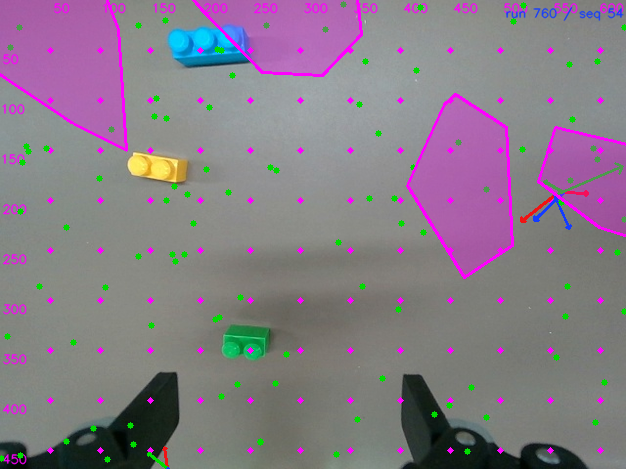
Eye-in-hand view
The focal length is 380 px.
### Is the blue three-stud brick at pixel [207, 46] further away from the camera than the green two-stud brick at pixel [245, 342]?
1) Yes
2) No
2)

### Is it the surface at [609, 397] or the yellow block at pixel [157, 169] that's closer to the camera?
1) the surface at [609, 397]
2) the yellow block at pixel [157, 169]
2)

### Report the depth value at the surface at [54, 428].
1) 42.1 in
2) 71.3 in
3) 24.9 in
3)

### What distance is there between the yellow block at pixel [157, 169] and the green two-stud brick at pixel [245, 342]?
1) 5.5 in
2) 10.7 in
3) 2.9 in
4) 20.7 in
2)

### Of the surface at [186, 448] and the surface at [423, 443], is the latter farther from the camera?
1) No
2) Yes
1)

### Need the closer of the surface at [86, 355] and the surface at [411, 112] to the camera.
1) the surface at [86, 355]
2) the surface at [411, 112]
2)

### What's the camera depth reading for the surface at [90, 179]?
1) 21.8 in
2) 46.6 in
1)

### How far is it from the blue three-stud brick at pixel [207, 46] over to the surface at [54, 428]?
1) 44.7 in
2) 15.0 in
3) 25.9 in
3)

